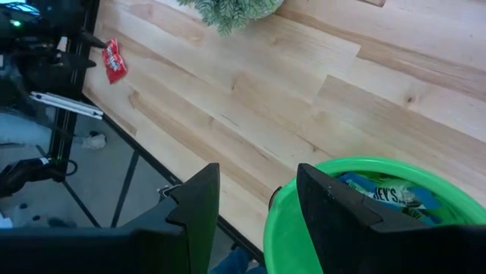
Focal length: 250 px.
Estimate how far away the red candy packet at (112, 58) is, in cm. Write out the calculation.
Physical span ≈ 8.6 cm
Edges: (107, 42), (119, 78)
Span in pixels = √((119 - 107)² + (78 - 42)²) = 38 px
Depth = focal length × physical span / span in pixels = 250 × 8.6 / 38 = 56.6 cm
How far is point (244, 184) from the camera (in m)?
0.392
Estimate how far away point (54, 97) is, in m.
0.565
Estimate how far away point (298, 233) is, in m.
0.256
